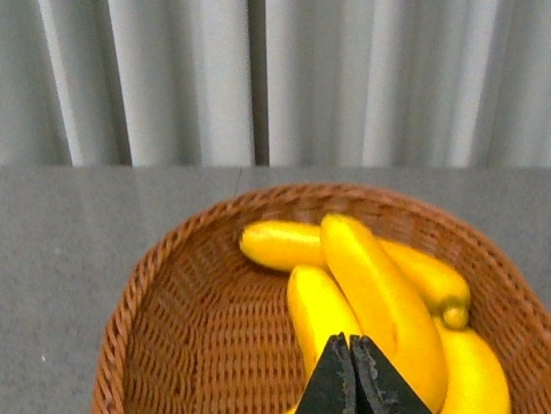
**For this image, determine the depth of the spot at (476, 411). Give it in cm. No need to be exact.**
27cm.

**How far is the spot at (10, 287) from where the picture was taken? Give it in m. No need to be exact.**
0.45m.

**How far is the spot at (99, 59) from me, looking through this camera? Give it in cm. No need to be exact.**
65cm.

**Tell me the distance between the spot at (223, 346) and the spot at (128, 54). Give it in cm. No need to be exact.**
39cm.

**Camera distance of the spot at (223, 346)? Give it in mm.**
370mm.

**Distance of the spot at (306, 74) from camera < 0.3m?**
No.

